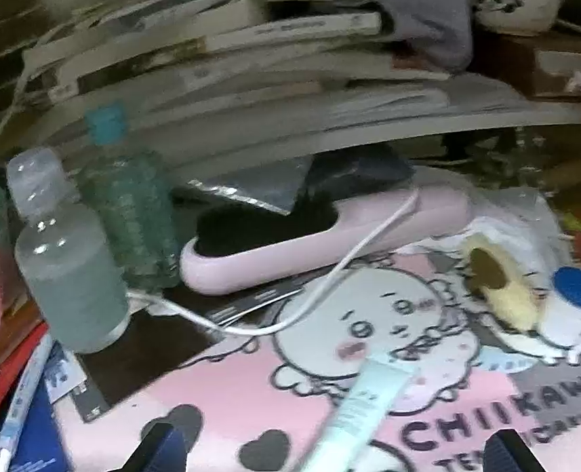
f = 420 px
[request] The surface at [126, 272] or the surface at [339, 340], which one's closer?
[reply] The surface at [339, 340]
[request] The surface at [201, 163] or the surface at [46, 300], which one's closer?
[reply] The surface at [46, 300]
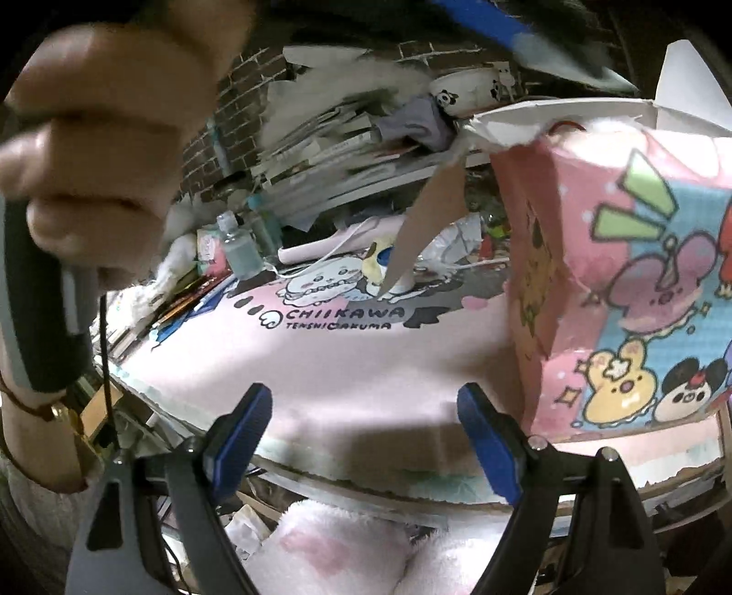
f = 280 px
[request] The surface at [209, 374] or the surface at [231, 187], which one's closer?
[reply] The surface at [209, 374]
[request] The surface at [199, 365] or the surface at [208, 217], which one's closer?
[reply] The surface at [199, 365]
